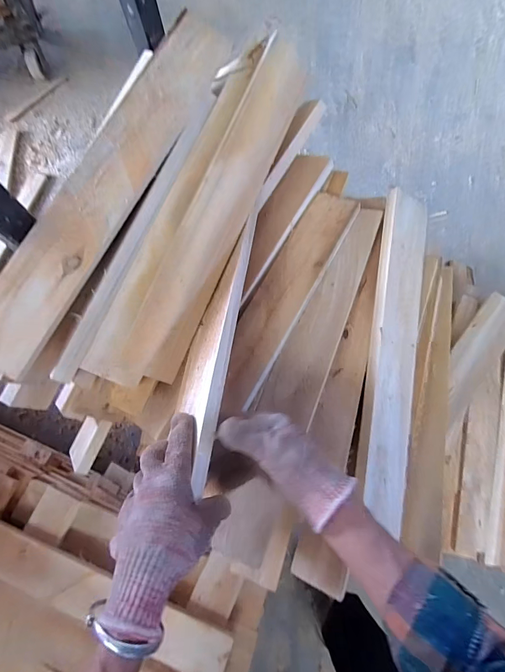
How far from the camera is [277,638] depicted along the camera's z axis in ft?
3.03

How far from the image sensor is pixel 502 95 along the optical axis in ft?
4.84

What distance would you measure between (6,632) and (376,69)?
84.95 inches

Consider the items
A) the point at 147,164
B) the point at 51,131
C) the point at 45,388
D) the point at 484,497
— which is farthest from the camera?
the point at 51,131

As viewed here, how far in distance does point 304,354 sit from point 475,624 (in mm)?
309

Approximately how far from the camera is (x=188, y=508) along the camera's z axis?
11.96 inches

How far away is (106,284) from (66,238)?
0.213 ft

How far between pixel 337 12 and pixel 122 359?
81.88 inches

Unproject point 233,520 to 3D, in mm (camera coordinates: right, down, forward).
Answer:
(-24, 228, 432)

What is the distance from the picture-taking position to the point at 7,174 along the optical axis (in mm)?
1384

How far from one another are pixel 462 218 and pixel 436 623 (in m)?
1.38

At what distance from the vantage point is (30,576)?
0.61 m

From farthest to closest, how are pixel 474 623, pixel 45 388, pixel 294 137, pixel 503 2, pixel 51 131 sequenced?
pixel 503 2 → pixel 51 131 → pixel 294 137 → pixel 45 388 → pixel 474 623

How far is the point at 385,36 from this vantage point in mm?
1600

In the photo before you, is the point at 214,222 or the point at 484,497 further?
the point at 484,497

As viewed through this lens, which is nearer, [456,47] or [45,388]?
[45,388]

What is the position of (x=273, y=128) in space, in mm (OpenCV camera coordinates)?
(28, -282, 476)

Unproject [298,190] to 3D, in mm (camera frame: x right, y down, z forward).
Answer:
(72, -228, 546)

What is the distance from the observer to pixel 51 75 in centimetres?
154.7

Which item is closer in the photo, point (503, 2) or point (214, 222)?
point (214, 222)

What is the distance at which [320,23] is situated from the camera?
1.63 m

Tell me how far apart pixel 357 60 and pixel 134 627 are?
2.03 metres

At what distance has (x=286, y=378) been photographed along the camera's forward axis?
476 millimetres
